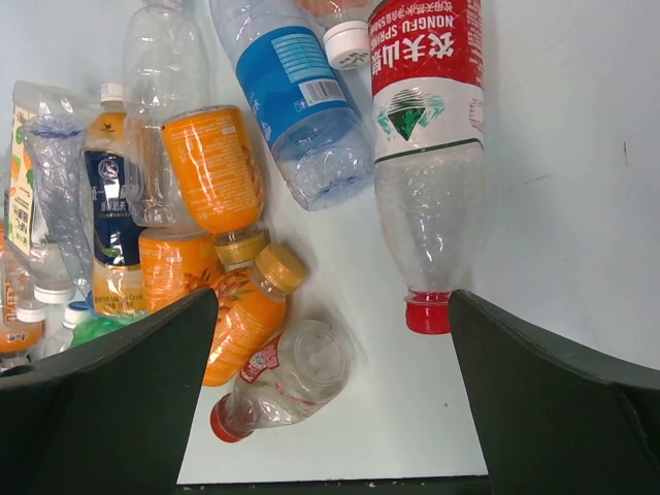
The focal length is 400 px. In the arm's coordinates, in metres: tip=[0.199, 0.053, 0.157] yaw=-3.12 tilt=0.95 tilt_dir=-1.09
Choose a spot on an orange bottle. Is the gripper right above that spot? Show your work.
Orange bottle: at (253, 293)
Going straight down, the gripper lands at: (422, 268)
Error right in the picture ≈ -0.128 m
Error up in the picture ≈ -0.025 m
Picture right, in the arm's axes = (cos(yaw), sin(yaw)) = (cos(-3.12), sin(-3.12)) = (-1.000, -0.022)
Picture up, in the arm's axes = (-sin(yaw), cos(yaw)) = (0.022, -1.000)
Move = error right * picture right + error up * picture up = -0.128 * (-1.000, -0.022) + (-0.025) * (0.022, -1.000) = (0.127, 0.028) m
Target = tip + move = (0.199, 0.053) + (0.127, 0.028) = (0.326, 0.081) m
Length of the move = sqrt(0.127^2 + 0.028^2) = 0.130 m
Lined up (within 0.02 m)? 0.130 >= 0.02, so no
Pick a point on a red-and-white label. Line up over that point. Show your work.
Red-and-white label: at (427, 62)
Going straight down, the gripper lands at: (422, 268)
Error right in the picture ≈ 0.009 m
Error up in the picture ≈ 0.107 m
Picture right, in the arm's axes = (cos(yaw), sin(yaw)) = (cos(-3.12), sin(-3.12)) = (-1.000, -0.022)
Picture up, in the arm's axes = (-sin(yaw), cos(yaw)) = (0.022, -1.000)
Move = error right * picture right + error up * picture up = 0.009 * (-1.000, -0.022) + 0.107 * (0.022, -1.000) = (-0.007, -0.107) m
Target = tip + move = (0.199, 0.053) + (-0.007, -0.107) = (0.192, -0.054) m
Length of the move = sqrt((-0.007)^2 + (-0.107)^2) = 0.107 m
Lined up before moving (within 0.02 m)? 0.107 >= 0.02, so no
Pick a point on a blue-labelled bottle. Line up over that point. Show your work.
Blue-labelled bottle: at (317, 139)
Going straight down, the gripper lands at: (422, 268)
Error right in the picture ≈ -0.063 m
Error up in the picture ≈ 0.077 m
Picture right, in the arm's axes = (cos(yaw), sin(yaw)) = (cos(-3.12), sin(-3.12)) = (-1.000, -0.022)
Picture up, in the arm's axes = (-sin(yaw), cos(yaw)) = (0.022, -1.000)
Move = error right * picture right + error up * picture up = -0.063 * (-1.000, -0.022) + 0.077 * (0.022, -1.000) = (0.065, -0.076) m
Target = tip + move = (0.199, 0.053) + (0.065, -0.076) = (0.264, -0.023) m
Length of the move = sqrt(0.065^2 + (-0.076)^2) = 0.100 m
Lined up before moving (within 0.02 m)? 0.100 >= 0.02, so no
